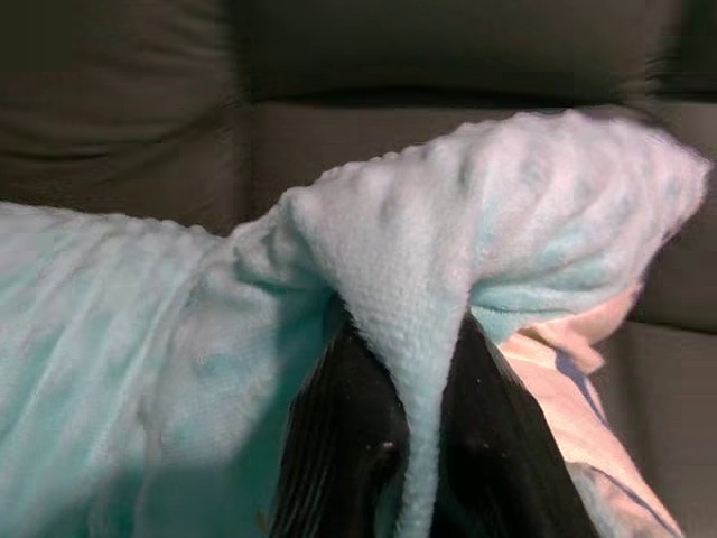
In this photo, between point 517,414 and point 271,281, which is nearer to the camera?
point 517,414

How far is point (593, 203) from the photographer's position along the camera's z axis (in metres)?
0.102

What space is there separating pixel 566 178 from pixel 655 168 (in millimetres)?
42

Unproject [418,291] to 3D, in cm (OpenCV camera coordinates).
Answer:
(0.9, 0.4, 6.8)

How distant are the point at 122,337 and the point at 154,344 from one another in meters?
0.013

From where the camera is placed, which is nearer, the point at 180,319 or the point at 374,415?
the point at 374,415

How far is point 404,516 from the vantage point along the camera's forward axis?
0.065m

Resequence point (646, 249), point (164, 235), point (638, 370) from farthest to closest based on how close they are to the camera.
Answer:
point (638, 370) → point (164, 235) → point (646, 249)

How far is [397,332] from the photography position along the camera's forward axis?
0.220ft

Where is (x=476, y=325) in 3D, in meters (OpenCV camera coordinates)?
(0.019, 0.009, 0.074)

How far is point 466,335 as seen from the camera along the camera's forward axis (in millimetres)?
70

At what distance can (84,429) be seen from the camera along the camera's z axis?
112mm

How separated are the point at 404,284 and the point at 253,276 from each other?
0.053 m

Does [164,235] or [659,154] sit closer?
[659,154]

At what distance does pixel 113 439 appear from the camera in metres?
0.109

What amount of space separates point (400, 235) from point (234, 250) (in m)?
0.061

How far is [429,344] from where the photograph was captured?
0.066 m

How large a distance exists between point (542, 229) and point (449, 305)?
0.037 meters

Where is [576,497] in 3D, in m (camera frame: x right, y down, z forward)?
(0.028, 0.030, 0.060)

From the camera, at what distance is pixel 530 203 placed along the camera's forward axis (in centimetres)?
9.2

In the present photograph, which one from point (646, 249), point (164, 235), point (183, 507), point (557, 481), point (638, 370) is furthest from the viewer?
point (638, 370)

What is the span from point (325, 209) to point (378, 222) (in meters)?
0.014

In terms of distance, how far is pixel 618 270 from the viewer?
0.112m
